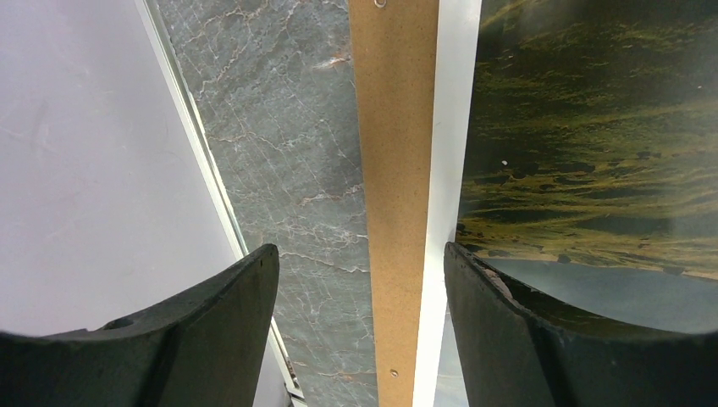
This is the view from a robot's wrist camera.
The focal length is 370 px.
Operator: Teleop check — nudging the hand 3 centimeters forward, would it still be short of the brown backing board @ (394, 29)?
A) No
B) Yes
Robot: B
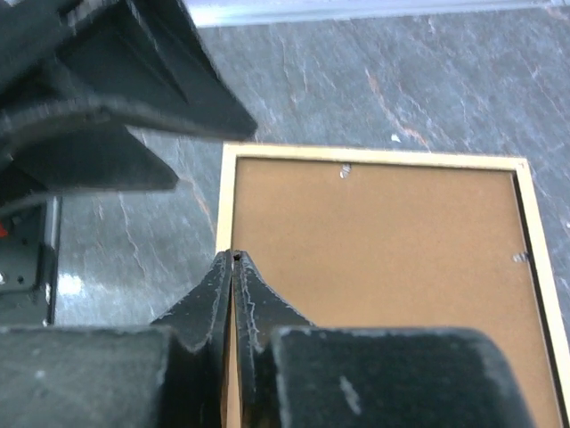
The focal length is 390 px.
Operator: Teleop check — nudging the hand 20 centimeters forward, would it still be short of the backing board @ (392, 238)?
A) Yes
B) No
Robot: B
